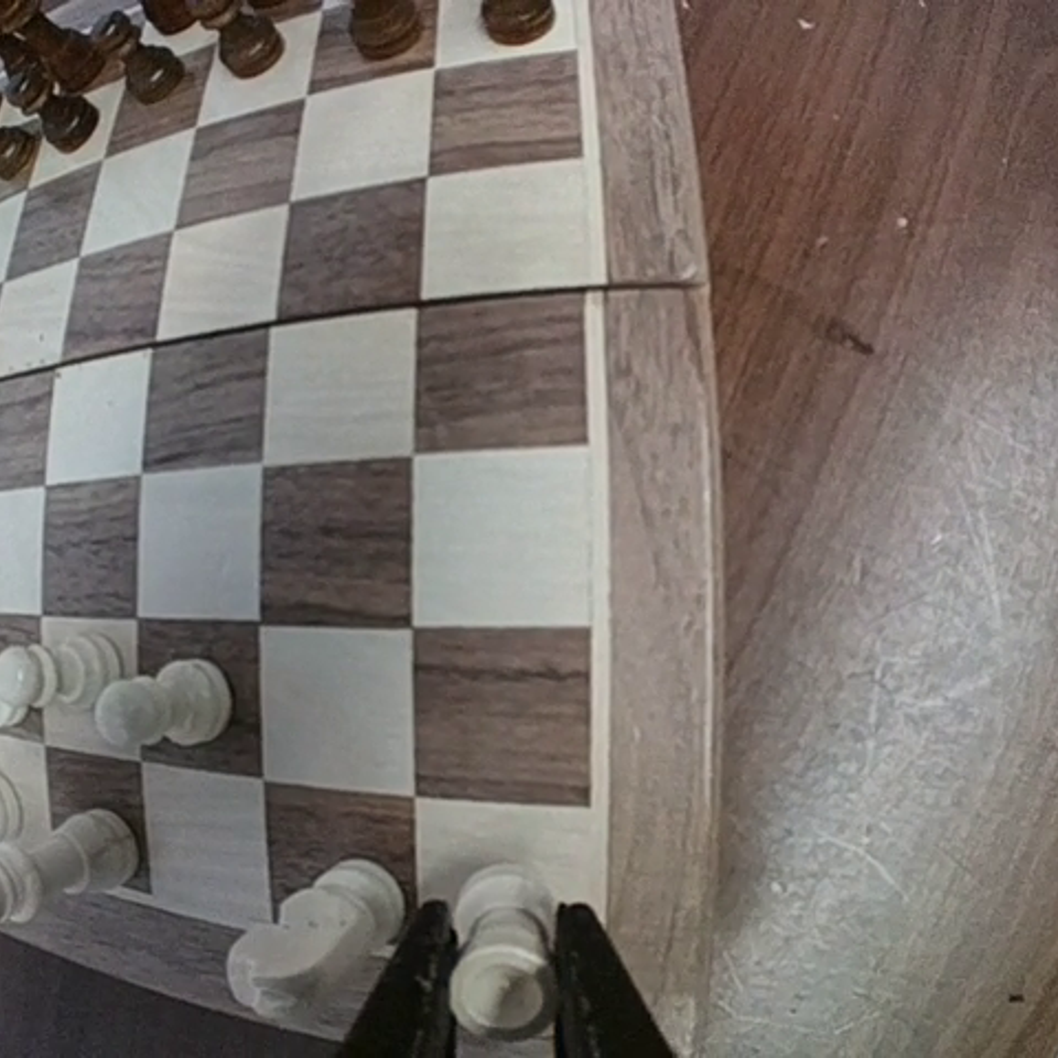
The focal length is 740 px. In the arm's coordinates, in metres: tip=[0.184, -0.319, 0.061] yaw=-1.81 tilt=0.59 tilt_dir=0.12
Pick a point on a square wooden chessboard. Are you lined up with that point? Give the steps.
Square wooden chessboard: pixel (272, 386)
Spot straight below the gripper: (509, 936)
Gap right in the image ≈ -0.052 m
Gap up in the image ≈ 0.089 m
Image right, in the arm's axes = (cos(yaw), sin(yaw)) = (cos(-1.81), sin(-1.81)) = (-0.237, -0.972)
Image up, in the arm's axes = (-sin(yaw), cos(yaw)) = (0.972, -0.237)
Move = gap right × image right + gap up × image up = -0.052 × (-0.237, -0.972) + 0.089 × (0.972, -0.237) = (0.099, 0.029) m
Goal = tip + move = (0.184, -0.319) + (0.099, 0.029) = (0.283, -0.290) m
Length of the move = √(0.099² + 0.029²) = 0.103 m
Lined up (within 0.02 m)? 0.103 ≥ 0.02, so no
